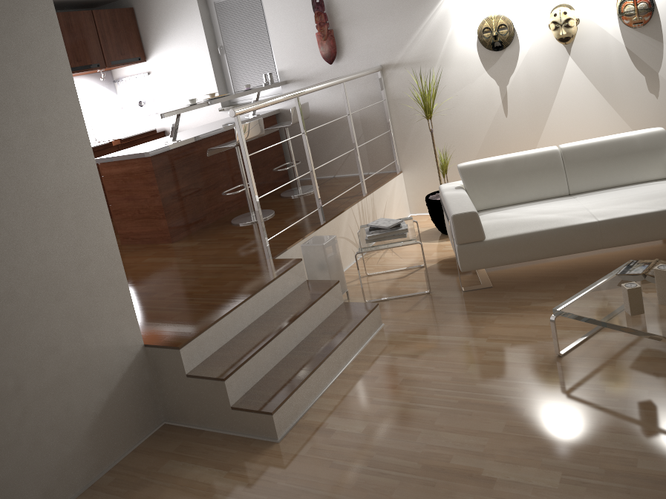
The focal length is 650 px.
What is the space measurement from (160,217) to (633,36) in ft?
13.3

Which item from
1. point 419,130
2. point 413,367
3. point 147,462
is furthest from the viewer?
point 419,130

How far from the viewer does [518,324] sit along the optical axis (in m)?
3.86

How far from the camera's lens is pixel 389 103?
20.0 feet

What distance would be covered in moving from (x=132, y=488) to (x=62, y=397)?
52 centimetres

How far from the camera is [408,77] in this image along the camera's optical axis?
592 cm

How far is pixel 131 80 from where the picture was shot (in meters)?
7.60

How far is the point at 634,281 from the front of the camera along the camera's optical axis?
11.5 ft

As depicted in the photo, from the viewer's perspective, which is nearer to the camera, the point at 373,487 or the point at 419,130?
the point at 373,487

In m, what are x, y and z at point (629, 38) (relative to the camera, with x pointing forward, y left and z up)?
(4.94, -2.32, 1.64)

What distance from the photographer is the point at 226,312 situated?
3695 mm

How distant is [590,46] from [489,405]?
10.9 feet

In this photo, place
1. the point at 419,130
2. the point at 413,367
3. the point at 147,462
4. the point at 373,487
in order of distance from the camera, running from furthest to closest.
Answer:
the point at 419,130
the point at 413,367
the point at 147,462
the point at 373,487

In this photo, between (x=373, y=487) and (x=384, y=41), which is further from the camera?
(x=384, y=41)

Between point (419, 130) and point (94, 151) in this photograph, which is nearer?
point (419, 130)

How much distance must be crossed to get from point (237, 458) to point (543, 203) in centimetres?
269

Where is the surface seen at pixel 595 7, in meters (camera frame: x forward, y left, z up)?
(4.97, -2.09, 1.91)

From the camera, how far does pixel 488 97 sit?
564 centimetres

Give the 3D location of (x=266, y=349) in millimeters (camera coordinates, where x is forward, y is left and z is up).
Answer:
(3583, 358, -525)

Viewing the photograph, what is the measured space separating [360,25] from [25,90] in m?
3.78

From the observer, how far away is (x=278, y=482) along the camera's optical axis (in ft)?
9.71

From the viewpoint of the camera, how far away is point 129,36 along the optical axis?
7.13 metres

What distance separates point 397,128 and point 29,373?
163 inches
